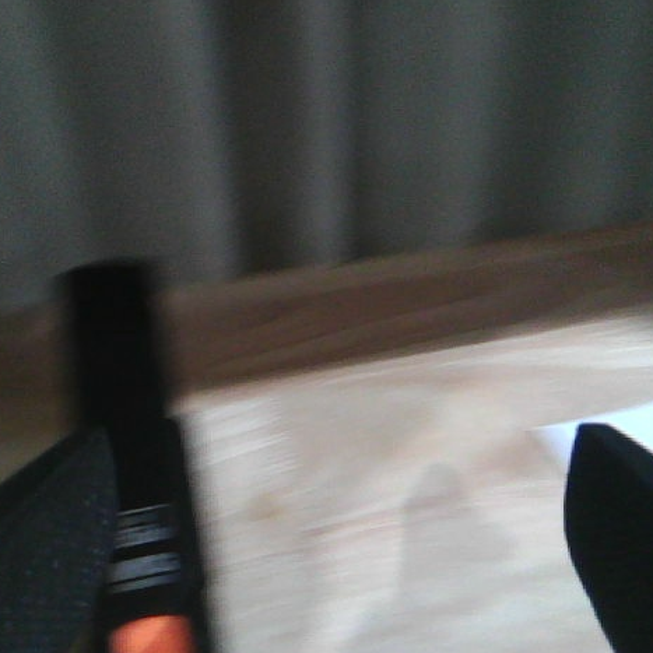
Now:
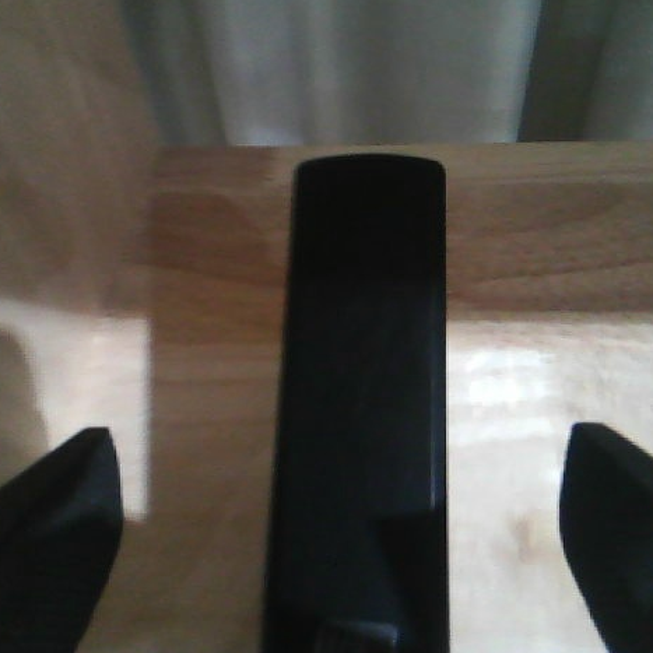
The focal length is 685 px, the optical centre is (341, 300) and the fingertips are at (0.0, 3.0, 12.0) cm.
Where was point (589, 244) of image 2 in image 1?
[278, 333]
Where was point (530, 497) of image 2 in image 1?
[265, 484]
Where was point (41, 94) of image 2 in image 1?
out of view
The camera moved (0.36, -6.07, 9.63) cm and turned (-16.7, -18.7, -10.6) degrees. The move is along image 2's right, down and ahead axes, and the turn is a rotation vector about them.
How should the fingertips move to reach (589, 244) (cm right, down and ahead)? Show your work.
In image 1: (278, 333)
Lens distortion: small
Corrected for the turn = (278, 333) rotated by (16.7, 18.7, 10.6) degrees = (521, 136)
Disparity in y = 136 - 244 = -108 px
Pixels from centre = 136 - 300 = -164 px
Depth = (focal length · move down - pixels from centre · move ahead) / disparity = (685 · (-6.07) - (-164) · 9.63) / (-108) = (-4157.95 - (-1579.32)) / (-108) = -2578.63 / (-108) = 23.9 cm
Right of the camera = (x - centre x) · depth / focal length = (589 - 341) · 23.9 / 685 = 8.7 cm
Down from the camera = (y - centre y) · depth / focal length = (244 - 300) · 23.9 / 685 = -2.0 cm
From the fingertips = (right, down, depth) - fingertips = (8.7, -2.0, 23.9) - (0.0, 3.0, 12.0) = (8.7, -5.0, 11.9) cm
Between the fingers? no
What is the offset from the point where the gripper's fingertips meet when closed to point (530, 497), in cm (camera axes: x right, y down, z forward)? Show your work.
In image 1: (265, 484)
Lens distortion: small
Corrected for the turn = (265, 484) rotated by (16.7, 18.7, 10.6) degrees = (477, 285)
Disparity in y = 285 - 497 = -212 px
Pixels from centre = 285 - 300 = -15 px
Depth = (focal length · move down - pixels from centre · move ahead) / disparity = (685 · (-6.07) - (-15) · 9.63) / (-212) = (-4157.95 - (-144.45)) / (-212) = -4013.5 / (-212) = 18.9 cm
Right of the camera = (x - centre x) · depth / focal length = (530 - 341) · 18.9 / 685 = 5.2 cm
Down from the camera = (y - centre y) · depth / focal length = (497 - 300) · 18.9 / 685 = 5.4 cm
From the fingertips = (right, down, depth) - fingertips = (5.2, 5.4, 18.9) - (0.0, 3.0, 12.0) = (5.2, 2.4, 6.9) cm
Between the fingers? no
